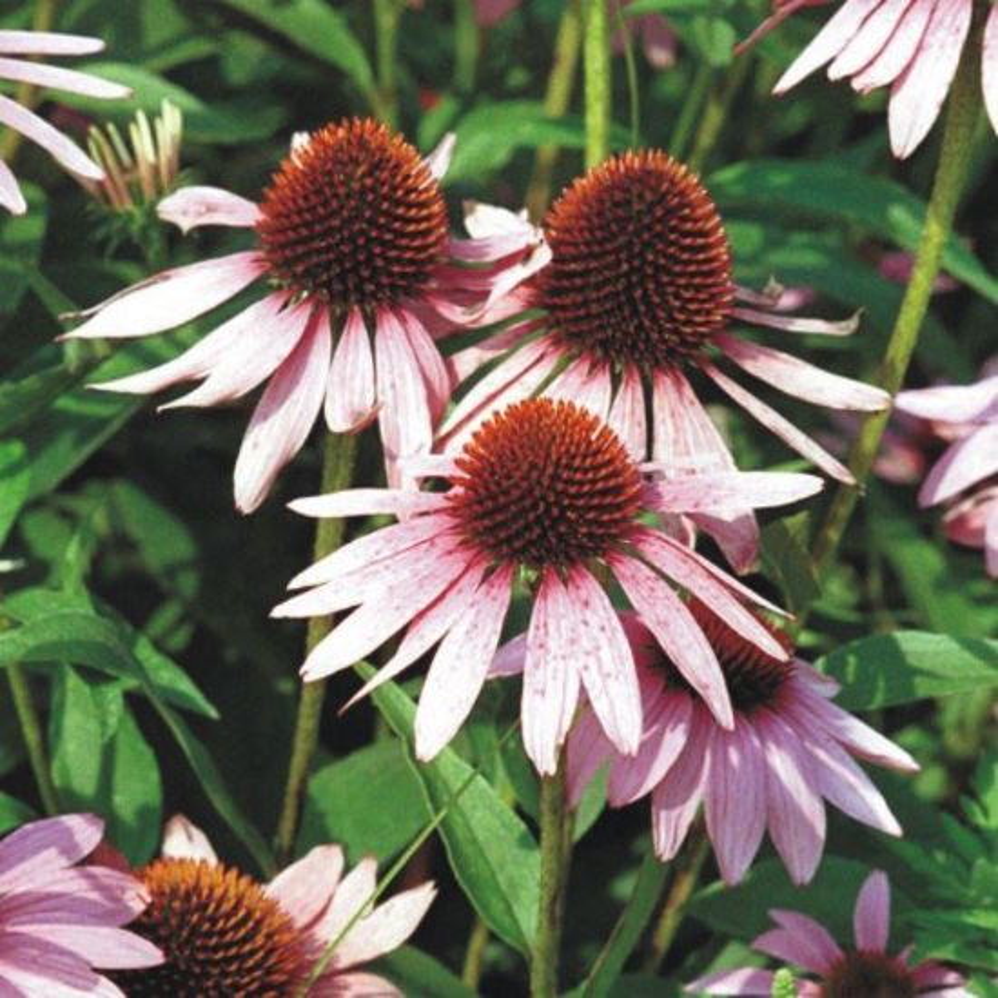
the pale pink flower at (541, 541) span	91 millimeters.
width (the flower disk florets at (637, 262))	34 millimeters.
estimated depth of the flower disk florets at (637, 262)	566 millimeters.
